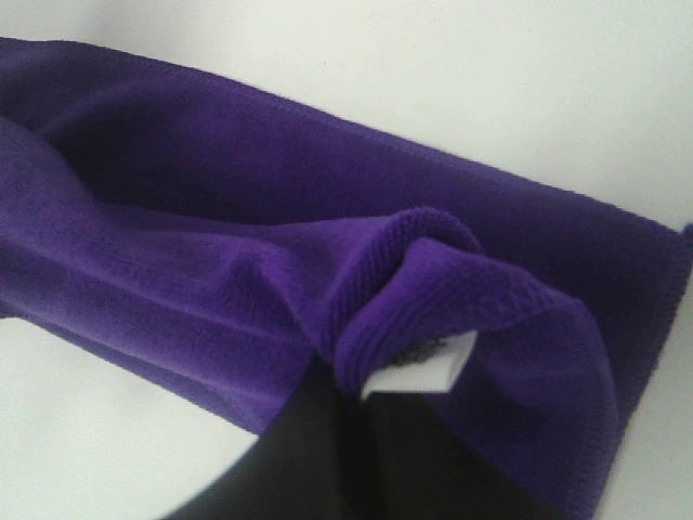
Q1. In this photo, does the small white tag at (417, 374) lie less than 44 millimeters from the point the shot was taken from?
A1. no

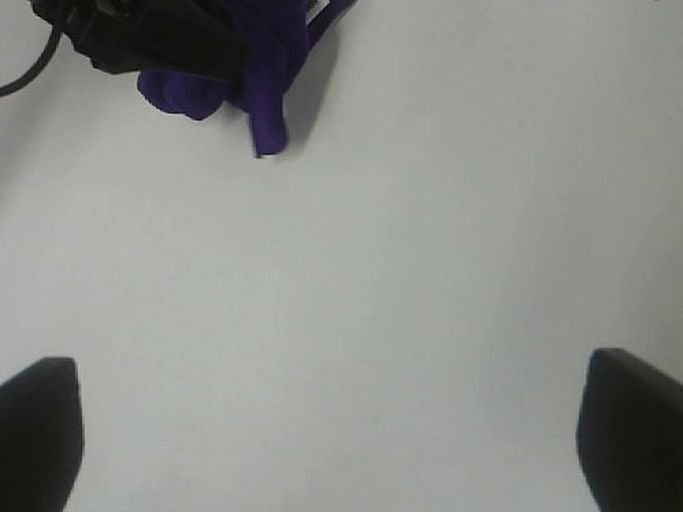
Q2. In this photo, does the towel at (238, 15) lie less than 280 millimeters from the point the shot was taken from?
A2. no

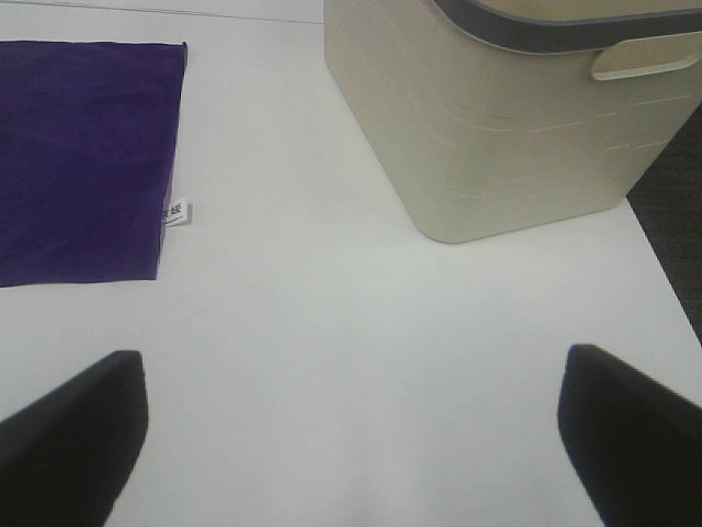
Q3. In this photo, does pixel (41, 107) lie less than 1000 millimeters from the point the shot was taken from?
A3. yes

